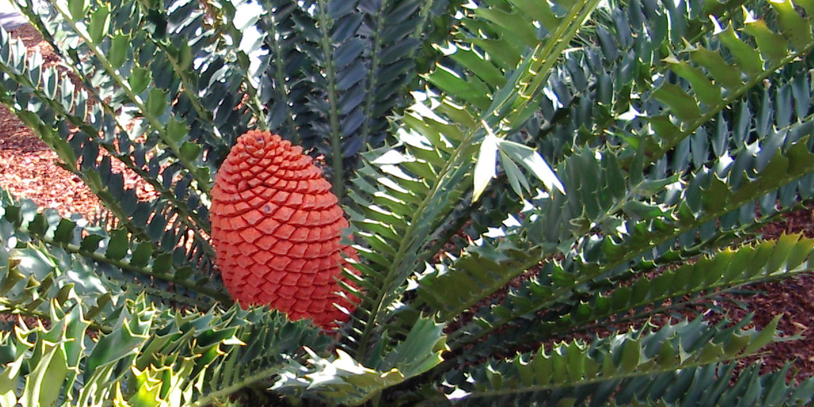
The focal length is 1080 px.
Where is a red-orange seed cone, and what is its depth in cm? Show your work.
Pixel: (277, 229)
Opposite edges: (245, 133), (317, 324)
Span in the image = sqrt((317 - 245)**2 + (324 - 133)**2) = 204 px
Actual span ~ 33.0 cm
Distance = focal length * actual span / span in the image = 1080 * 33.0 / 204 = 174.7 cm
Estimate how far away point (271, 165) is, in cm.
171.0
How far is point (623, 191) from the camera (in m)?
1.526
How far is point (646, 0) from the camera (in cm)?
182.2
